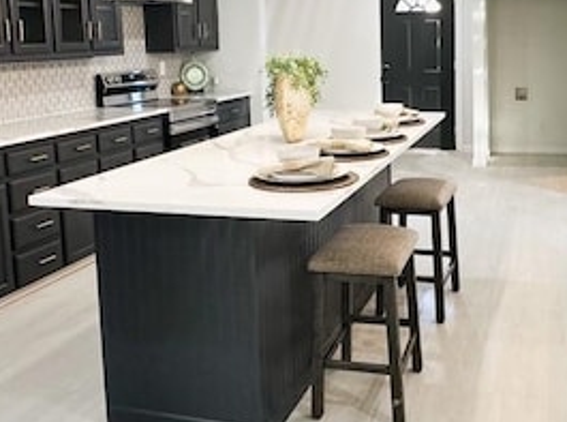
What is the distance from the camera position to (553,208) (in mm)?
4971

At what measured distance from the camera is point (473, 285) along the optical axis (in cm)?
362

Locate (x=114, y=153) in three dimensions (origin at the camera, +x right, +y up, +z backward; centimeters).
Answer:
(-107, 40, -450)

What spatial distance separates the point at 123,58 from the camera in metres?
5.50

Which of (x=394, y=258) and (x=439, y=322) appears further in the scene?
(x=439, y=322)

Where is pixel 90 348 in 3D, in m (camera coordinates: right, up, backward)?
(-0.84, -0.59, -3.24)

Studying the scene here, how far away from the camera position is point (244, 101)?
6281mm

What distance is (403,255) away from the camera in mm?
2354

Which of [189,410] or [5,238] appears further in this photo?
[5,238]

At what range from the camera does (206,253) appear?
228 cm

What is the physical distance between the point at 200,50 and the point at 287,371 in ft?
13.8

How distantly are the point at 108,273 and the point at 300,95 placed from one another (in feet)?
3.69

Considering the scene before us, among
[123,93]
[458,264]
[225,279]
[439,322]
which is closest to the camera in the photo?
[225,279]

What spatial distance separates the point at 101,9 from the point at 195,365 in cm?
319

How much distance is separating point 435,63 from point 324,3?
1.43m

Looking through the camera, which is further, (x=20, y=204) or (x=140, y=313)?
(x=20, y=204)

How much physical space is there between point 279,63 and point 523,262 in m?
1.99

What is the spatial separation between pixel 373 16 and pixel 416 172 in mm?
1923

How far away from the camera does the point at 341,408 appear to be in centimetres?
260

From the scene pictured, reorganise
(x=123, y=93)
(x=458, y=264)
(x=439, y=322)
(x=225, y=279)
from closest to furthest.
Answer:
1. (x=225, y=279)
2. (x=439, y=322)
3. (x=458, y=264)
4. (x=123, y=93)

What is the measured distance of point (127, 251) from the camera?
2.40 m

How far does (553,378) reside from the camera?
265cm

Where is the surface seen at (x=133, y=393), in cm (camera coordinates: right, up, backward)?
(-51, -62, -254)
